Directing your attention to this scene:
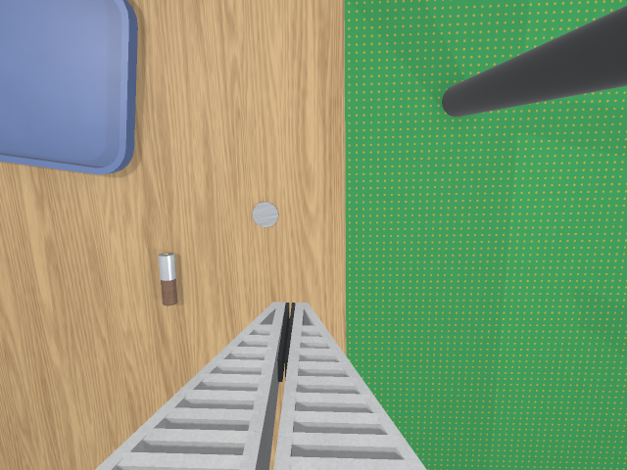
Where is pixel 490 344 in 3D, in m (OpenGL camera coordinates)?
(0.576, -0.356, -1.348)

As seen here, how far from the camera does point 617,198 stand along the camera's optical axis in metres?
1.224

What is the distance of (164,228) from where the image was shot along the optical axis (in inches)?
15.62

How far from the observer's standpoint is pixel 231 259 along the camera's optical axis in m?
0.400

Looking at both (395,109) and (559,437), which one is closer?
(395,109)

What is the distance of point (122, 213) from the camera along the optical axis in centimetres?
39.6

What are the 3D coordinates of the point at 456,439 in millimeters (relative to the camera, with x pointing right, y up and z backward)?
(494, -708, -1433)

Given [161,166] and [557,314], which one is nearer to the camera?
[161,166]

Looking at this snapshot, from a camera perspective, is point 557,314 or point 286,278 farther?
point 557,314

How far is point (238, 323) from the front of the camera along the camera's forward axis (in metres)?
0.415

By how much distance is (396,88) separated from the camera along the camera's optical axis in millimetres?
1187

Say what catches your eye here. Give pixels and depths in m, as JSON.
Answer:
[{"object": "battery", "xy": [168, 278], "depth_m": 0.393}, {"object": "coin", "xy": [265, 214], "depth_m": 0.386}]

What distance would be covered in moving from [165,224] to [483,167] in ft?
3.500

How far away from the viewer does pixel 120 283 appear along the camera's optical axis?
16.21 inches

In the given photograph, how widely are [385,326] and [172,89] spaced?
1134mm

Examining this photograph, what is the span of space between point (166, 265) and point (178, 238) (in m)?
0.029

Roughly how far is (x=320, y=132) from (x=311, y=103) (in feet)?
0.087

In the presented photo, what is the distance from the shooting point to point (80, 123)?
1.232ft
